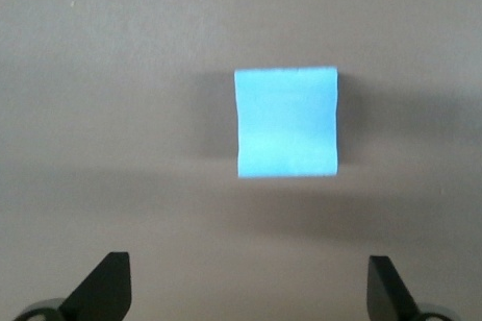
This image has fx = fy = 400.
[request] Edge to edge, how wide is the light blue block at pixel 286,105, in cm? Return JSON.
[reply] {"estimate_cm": 5.5}
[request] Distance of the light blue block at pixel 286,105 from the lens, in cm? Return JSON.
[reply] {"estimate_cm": 22.6}
